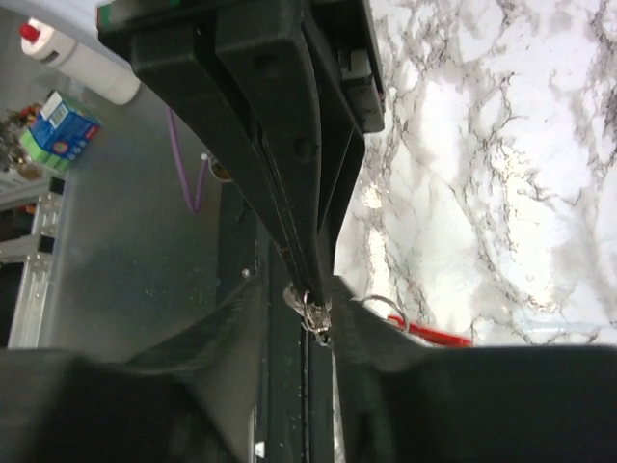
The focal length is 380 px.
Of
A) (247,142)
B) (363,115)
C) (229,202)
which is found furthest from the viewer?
(229,202)

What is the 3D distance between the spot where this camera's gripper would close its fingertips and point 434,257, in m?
0.28

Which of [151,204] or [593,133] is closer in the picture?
[593,133]

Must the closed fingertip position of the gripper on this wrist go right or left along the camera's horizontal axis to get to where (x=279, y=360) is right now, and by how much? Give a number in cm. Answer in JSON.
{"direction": "left", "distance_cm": 3.1}

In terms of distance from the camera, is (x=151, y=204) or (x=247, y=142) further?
(x=151, y=204)

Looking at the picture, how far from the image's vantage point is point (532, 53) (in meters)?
0.40

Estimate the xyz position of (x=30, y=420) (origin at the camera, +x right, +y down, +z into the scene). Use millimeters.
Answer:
(-23, 15, 30)

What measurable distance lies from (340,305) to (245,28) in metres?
0.08

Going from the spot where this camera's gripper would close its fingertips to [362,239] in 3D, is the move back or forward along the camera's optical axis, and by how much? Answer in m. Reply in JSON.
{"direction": "forward", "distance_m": 0.286}

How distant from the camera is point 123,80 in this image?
665 mm

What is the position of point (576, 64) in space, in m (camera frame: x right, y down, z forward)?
(0.271, -0.172, 0.381)

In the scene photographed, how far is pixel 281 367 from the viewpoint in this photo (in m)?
0.44

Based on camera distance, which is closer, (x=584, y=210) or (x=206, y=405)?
(x=206, y=405)

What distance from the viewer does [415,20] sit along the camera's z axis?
0.48 metres

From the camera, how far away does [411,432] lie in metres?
0.04

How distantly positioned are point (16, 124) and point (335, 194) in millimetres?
2173

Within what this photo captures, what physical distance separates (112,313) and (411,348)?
1.995 ft

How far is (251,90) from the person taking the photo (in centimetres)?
10.4

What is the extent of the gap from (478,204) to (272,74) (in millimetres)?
344

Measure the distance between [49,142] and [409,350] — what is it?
79.3cm

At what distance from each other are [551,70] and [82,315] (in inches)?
28.63

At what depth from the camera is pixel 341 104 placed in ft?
0.44

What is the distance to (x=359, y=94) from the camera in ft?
0.46

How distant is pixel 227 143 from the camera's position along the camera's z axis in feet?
0.41

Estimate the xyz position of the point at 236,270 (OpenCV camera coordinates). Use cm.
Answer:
(-9.8, 4.9, 49.8)

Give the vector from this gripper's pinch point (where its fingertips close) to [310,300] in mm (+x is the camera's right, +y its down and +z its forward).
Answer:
(6, 11, 22)

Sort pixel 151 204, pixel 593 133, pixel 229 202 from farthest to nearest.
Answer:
pixel 151 204, pixel 229 202, pixel 593 133
